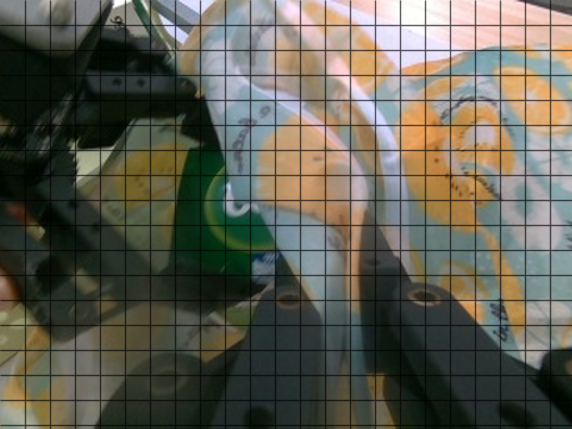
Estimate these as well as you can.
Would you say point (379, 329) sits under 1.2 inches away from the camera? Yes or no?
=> no
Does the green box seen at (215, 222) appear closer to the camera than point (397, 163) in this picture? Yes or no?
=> no
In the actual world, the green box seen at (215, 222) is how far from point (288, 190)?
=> ~3.0 inches
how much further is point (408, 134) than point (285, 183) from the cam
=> ~1.6 inches
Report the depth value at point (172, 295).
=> ~4.7 inches
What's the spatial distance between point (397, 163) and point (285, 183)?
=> ~1.8 inches
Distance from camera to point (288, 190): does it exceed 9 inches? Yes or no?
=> no
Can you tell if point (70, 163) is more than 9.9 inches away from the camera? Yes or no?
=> no
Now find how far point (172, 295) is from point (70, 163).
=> ~2.3 inches
